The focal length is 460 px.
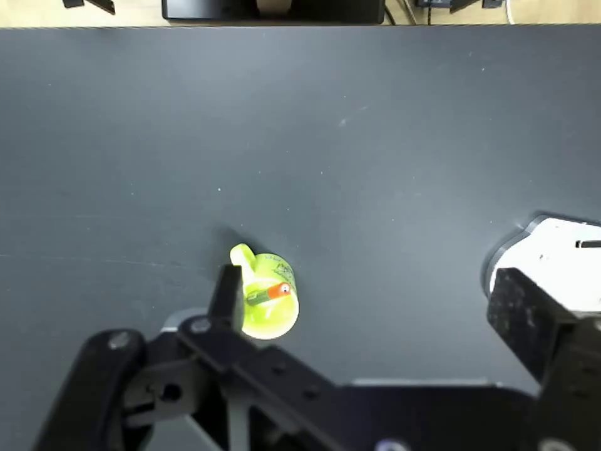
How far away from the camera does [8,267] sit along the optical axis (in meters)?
0.651

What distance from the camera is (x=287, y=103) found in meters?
0.611

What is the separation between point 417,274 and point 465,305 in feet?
0.309

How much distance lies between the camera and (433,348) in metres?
0.733

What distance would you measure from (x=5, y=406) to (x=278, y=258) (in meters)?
0.504

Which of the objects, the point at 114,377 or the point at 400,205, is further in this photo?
the point at 400,205

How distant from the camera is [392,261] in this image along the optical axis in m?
0.685

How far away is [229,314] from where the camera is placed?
0.124 metres

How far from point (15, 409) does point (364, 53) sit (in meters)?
0.758

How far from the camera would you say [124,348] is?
10.2cm

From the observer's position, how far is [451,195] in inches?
26.07

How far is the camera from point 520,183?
66.4cm

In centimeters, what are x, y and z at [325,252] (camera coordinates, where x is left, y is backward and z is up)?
(-3.7, -67.5, -4.0)

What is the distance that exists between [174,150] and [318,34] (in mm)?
243

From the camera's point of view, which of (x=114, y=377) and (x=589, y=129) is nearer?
(x=114, y=377)

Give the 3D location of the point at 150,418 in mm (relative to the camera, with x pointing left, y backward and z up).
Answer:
(37, -112, -48)

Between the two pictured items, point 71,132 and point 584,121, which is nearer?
point 71,132

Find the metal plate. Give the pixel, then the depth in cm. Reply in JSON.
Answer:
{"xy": [588, 276], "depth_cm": 68.9}
